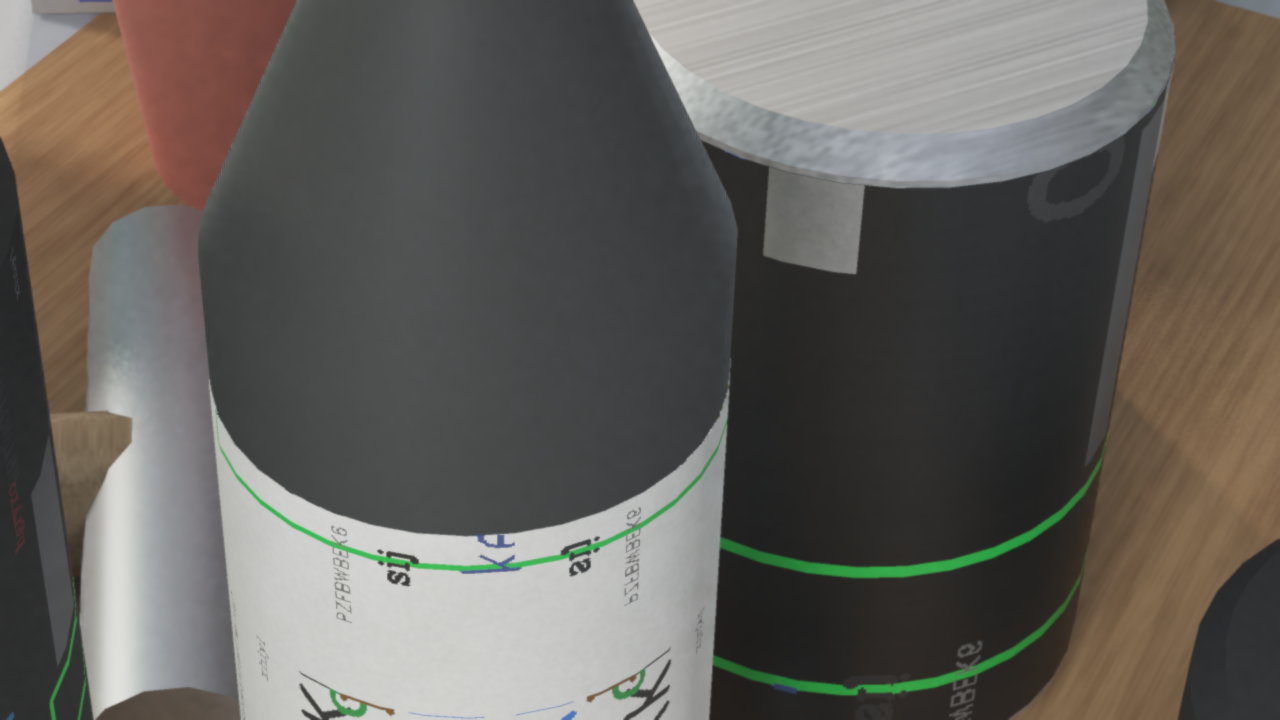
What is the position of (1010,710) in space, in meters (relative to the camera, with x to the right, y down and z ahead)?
(0.053, 0.050, 0.395)

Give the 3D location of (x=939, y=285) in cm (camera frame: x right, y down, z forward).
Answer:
(3.7, -0.9, 33.4)

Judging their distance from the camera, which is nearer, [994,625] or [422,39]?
[422,39]

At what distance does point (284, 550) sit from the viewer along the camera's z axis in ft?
0.940

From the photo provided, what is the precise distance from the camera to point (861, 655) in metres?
0.375

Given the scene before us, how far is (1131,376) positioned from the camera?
1.525ft

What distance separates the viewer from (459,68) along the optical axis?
0.255 m

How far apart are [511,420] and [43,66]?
28.9 cm

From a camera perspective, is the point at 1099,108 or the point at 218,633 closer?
the point at 1099,108

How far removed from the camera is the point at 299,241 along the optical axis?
0.265 m

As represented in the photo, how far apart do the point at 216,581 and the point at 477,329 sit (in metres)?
0.135

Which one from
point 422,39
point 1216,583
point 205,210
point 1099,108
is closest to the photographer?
point 422,39

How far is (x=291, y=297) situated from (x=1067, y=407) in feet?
0.427

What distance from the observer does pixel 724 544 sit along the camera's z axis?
368mm

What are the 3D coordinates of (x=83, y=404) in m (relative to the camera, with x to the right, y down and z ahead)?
(-0.092, 0.007, 0.452)

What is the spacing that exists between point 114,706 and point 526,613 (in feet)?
0.341

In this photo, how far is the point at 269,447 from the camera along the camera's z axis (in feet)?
0.914

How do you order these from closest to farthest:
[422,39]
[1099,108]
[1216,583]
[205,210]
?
[422,39] → [205,210] → [1099,108] → [1216,583]

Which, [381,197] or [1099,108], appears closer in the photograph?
[381,197]

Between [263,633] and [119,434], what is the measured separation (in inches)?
4.55

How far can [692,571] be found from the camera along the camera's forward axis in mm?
298

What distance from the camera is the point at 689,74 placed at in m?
0.334
